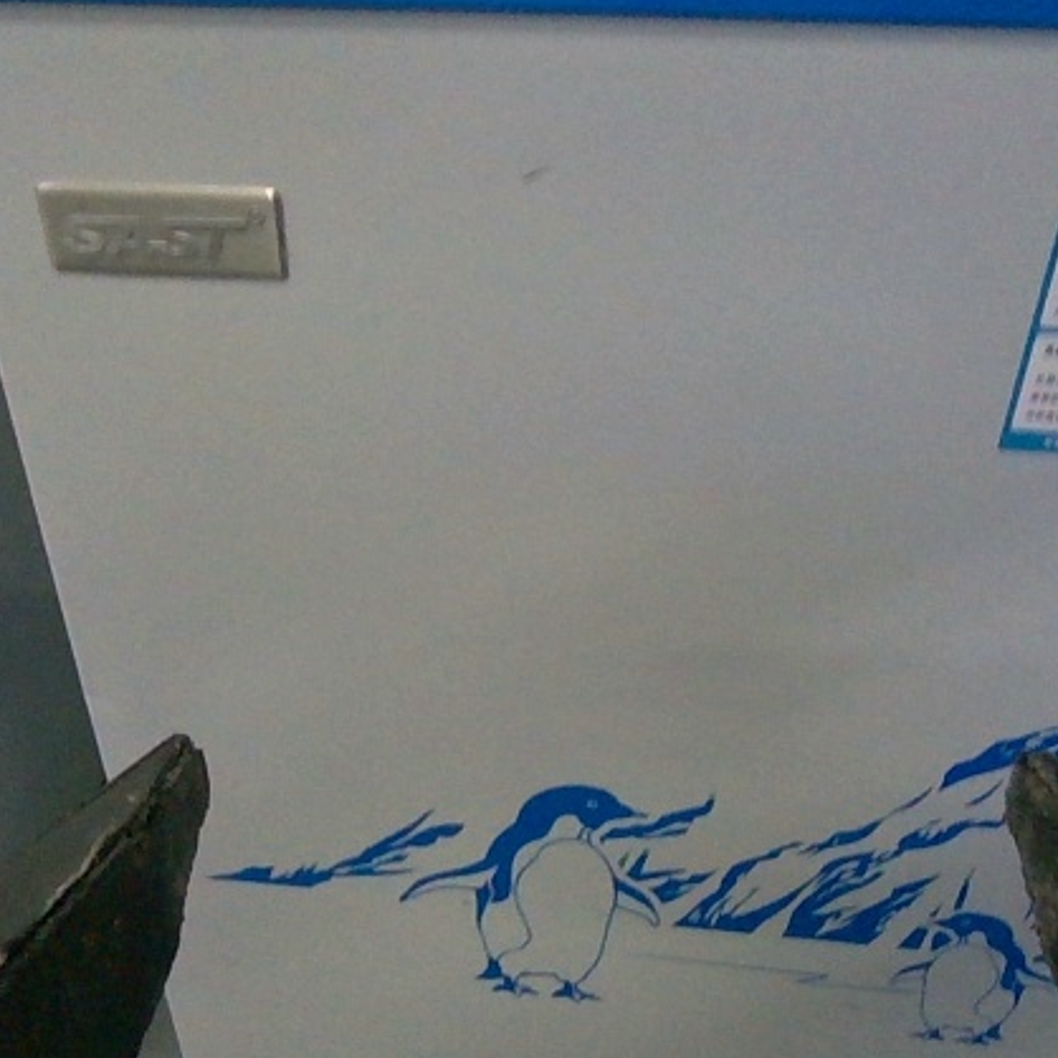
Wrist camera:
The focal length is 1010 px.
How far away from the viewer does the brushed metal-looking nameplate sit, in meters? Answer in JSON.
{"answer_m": 0.283}

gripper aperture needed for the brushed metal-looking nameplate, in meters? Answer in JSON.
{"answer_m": 0.024}

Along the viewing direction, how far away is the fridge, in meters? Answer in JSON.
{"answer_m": 0.312}

